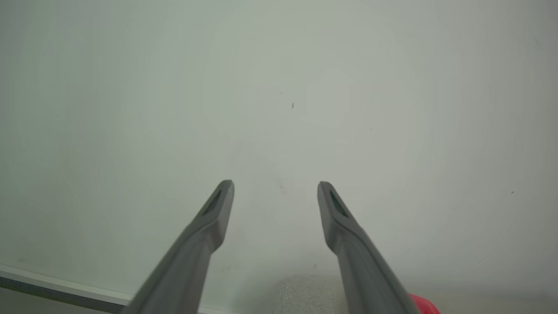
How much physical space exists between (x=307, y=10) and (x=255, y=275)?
0.557m

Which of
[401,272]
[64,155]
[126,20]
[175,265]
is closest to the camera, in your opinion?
[175,265]

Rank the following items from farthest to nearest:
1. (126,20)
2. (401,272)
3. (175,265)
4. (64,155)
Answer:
(401,272) → (64,155) → (126,20) → (175,265)

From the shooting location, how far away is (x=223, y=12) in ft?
1.129

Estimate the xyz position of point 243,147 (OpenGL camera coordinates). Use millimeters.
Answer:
(-63, 54, -415)

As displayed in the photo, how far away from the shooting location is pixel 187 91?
38.0 cm

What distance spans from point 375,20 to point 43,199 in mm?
741

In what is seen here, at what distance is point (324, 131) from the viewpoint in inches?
16.14

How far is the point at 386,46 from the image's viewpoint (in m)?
0.366

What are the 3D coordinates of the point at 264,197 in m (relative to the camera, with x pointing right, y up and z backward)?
(-0.023, -0.048, -0.450)

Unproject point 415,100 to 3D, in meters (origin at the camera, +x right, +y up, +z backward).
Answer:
(0.268, 0.143, -0.395)

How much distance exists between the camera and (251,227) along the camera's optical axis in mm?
473

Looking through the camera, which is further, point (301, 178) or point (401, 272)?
point (401, 272)

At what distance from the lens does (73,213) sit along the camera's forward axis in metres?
0.446

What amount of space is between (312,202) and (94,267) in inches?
21.20

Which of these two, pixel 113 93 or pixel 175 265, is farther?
pixel 113 93

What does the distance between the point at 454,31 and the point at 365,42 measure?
0.165 m

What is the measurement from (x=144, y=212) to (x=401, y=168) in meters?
0.552

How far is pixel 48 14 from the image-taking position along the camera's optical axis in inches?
13.01

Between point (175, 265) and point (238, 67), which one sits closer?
point (175, 265)

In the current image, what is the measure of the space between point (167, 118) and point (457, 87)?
1.815ft

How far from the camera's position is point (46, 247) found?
471 mm

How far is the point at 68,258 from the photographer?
19.00 inches
